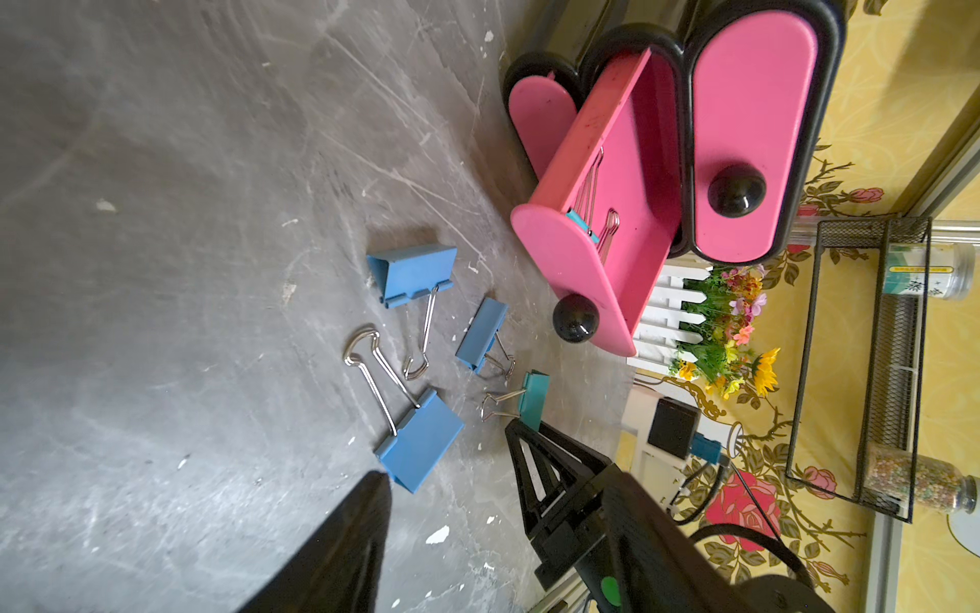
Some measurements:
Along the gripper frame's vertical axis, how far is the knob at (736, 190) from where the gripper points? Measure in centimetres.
4.7 up
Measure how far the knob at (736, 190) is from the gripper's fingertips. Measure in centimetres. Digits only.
22.6
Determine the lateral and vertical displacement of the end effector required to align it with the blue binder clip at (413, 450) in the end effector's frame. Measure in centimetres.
4.9 left, 8.8 down
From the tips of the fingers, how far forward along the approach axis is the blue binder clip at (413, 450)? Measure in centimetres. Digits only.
8.8
